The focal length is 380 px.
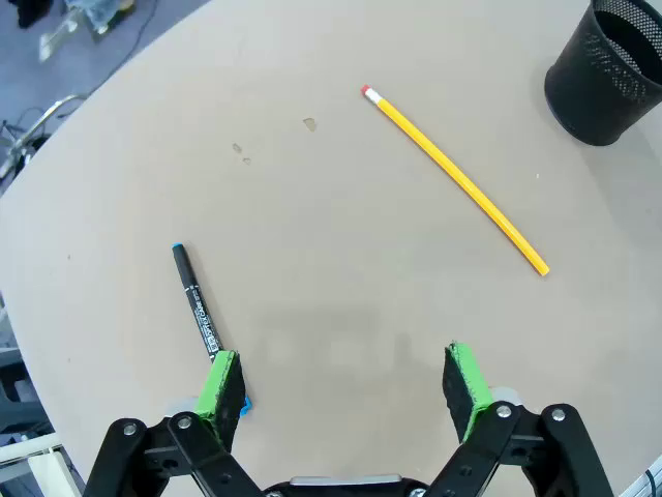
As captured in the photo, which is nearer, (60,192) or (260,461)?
(260,461)

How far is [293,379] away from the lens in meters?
0.247

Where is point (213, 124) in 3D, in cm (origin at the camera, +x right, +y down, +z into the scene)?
(-9.3, -10.3, 27.7)

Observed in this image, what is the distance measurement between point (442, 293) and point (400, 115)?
12.7 centimetres

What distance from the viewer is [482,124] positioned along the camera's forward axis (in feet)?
0.810

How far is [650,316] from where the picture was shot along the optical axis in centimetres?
21.1

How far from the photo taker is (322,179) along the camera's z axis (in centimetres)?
25.9

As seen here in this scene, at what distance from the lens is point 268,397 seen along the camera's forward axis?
0.248 meters

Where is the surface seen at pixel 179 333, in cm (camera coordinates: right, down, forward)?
(-11.3, 6.0, 26.2)

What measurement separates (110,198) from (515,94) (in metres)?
0.343

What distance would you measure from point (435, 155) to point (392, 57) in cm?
9.1

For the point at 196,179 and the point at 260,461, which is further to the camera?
the point at 196,179

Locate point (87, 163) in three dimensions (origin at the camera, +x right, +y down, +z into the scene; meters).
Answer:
(-0.228, -0.085, 0.293)

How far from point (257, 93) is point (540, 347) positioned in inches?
11.13

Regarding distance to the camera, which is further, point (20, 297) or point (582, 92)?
point (20, 297)

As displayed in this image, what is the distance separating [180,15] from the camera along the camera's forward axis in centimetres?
140.4

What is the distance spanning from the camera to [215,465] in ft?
0.261

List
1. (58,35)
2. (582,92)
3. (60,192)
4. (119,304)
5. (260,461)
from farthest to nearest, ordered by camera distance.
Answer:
(58,35), (60,192), (119,304), (260,461), (582,92)

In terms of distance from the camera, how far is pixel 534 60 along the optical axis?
24.6 centimetres

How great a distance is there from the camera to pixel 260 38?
0.282 metres

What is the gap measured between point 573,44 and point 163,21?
1.840 metres

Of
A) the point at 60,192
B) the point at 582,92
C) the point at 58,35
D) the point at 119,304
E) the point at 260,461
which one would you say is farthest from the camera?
the point at 58,35

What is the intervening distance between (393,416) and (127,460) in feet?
0.630
